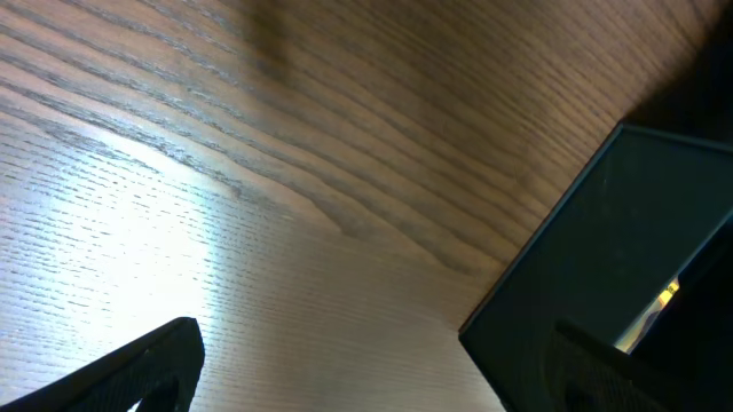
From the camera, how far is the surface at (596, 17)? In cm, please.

Roughly 20.4 centimeters

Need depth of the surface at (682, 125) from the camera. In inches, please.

Roughly 10.1 inches

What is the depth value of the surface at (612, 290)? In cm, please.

Roughly 20.4 centimeters

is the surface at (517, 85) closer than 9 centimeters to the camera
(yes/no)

No

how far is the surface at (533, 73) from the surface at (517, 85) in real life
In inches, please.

Roughly 0.4 inches

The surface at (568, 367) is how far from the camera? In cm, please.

Roughly 8.3 centimeters

